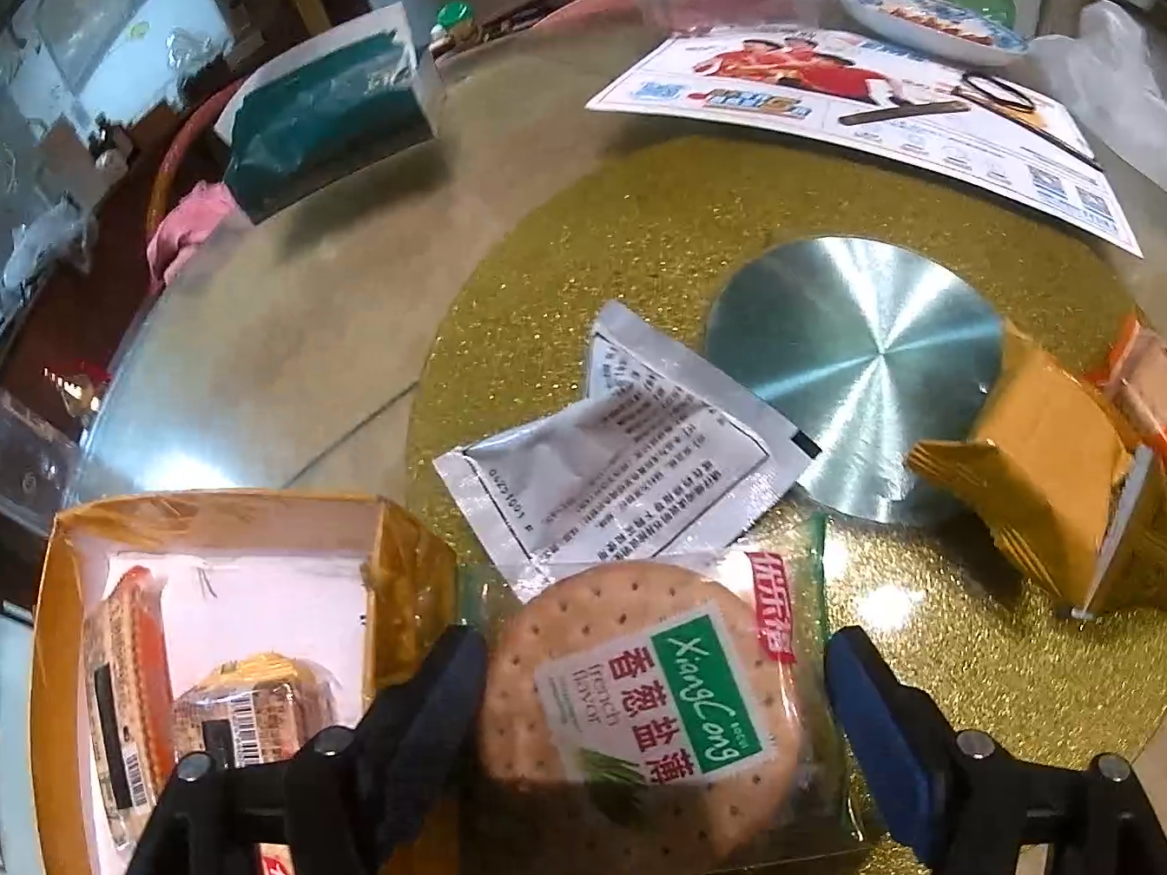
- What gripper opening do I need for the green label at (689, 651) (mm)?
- 13 mm
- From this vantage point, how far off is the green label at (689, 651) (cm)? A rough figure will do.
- 11 cm
